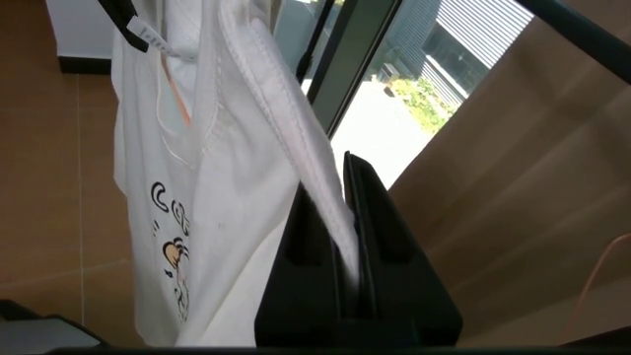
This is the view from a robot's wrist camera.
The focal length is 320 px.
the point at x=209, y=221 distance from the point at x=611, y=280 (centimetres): 58.9
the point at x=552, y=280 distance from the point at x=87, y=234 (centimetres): 136.0
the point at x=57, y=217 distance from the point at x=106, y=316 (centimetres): 42.3
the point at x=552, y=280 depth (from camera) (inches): 21.3
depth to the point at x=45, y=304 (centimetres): 96.9
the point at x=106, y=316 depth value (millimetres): 1005
